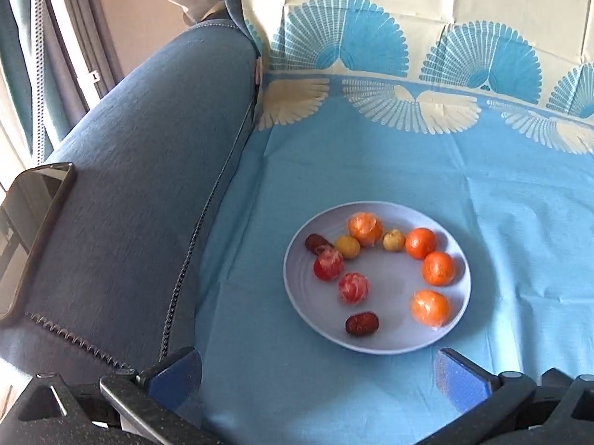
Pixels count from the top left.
Looking at the picture, what's the actual width of the red fruit at pixel x=353, y=286? In centimetres, please. Just the number.
3.0

Camera distance of the dark phone at pixel x=13, y=243? In centimetres, please. Just the number.
20.4

